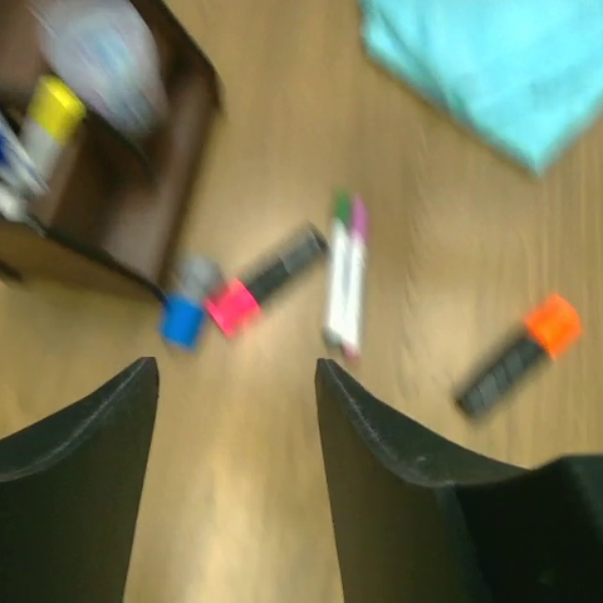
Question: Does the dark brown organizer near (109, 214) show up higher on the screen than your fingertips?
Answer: Yes.

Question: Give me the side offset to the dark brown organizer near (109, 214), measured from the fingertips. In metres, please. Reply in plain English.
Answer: Laterally, the dark brown organizer near (109, 214) lies away from the gripper tips by 0.099 m left.

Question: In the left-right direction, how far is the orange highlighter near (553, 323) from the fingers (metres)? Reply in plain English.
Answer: In the left-right direction, the orange highlighter near (553, 323) is displaced from the claw by 0.220 m right.

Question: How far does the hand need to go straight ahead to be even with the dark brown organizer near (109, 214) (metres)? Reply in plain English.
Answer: The approach depth from the fingertips to the dark brown organizer near (109, 214) is about 0.196 m.

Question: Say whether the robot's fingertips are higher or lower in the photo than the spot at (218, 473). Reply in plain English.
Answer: The robot's fingertips are higher in the photo.

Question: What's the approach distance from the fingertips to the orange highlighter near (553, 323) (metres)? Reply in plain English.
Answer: Ignoring sideways offset, the orange highlighter near (553, 323) is ahead of the fingertips along the gripper's axis by 0.135 m.

